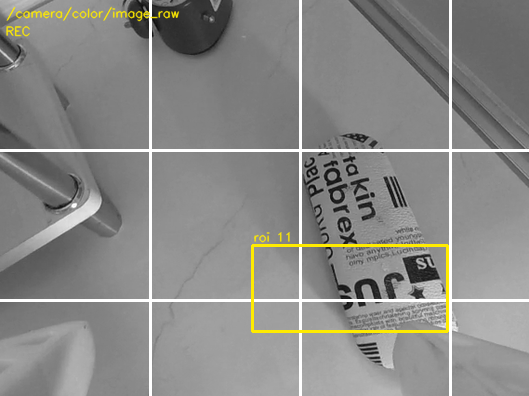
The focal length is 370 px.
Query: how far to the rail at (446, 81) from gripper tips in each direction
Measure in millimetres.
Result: 172 millimeters to the right, then 32 millimeters up, then 258 millimeters forward
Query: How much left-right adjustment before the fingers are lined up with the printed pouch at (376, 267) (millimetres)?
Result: 81 millimeters to the right
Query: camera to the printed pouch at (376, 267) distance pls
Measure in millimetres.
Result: about 223 millimeters
